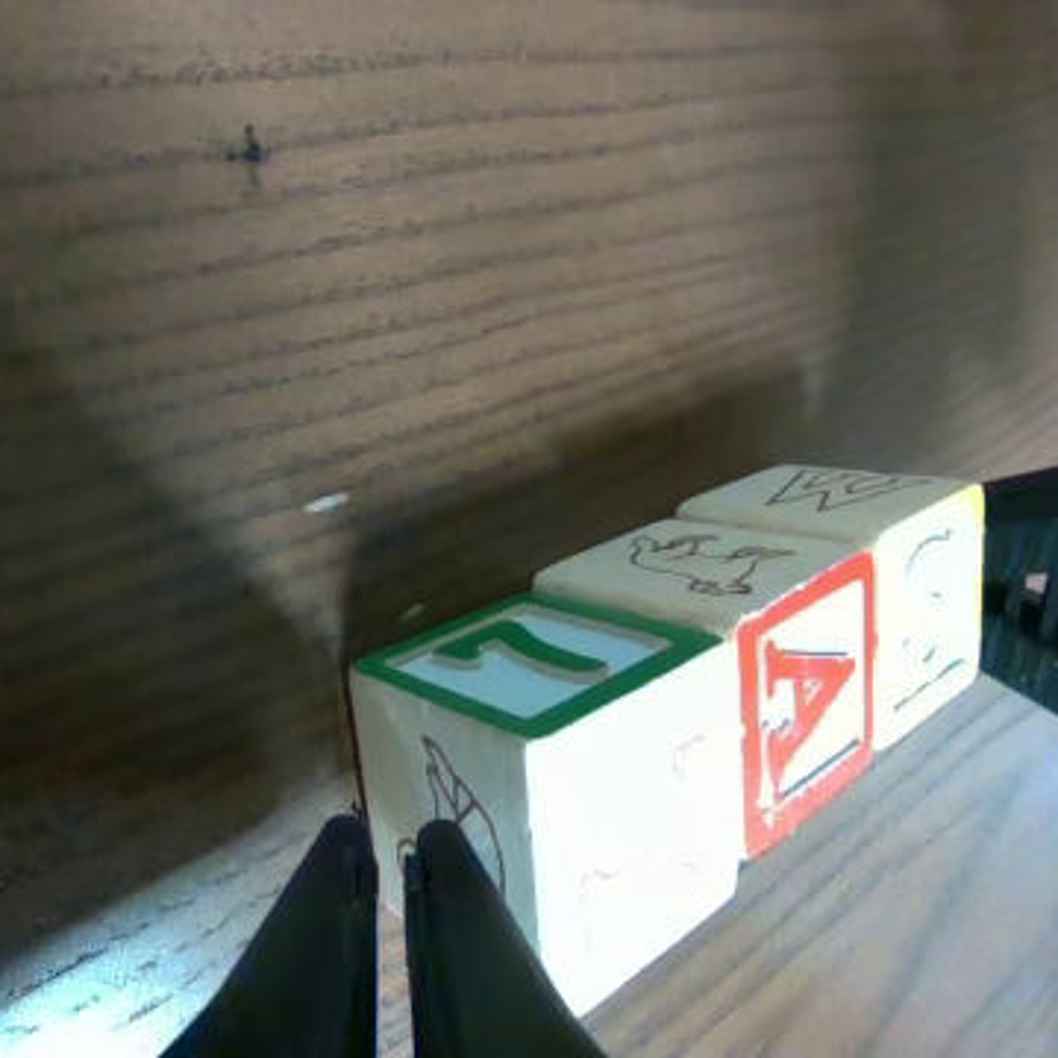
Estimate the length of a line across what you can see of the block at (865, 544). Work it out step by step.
Physical size ~ 3.7 cm
Edge pixels: (797, 464), (976, 675)
Apparent size = sqrt((976 - 797)**2 + (675 - 464)**2) = 277 px
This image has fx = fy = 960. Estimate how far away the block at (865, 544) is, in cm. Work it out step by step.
Distance = focal length * physical size / apparent size = 960 * 3.7 / 277 = 12.8 cm
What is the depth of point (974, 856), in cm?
23.3
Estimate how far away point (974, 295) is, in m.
0.195
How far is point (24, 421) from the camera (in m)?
0.083
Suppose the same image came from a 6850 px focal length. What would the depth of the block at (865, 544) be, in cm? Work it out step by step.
Distance = focal length * physical size / apparent size = 6850 * 3.7 / 277 = 91.5 cm
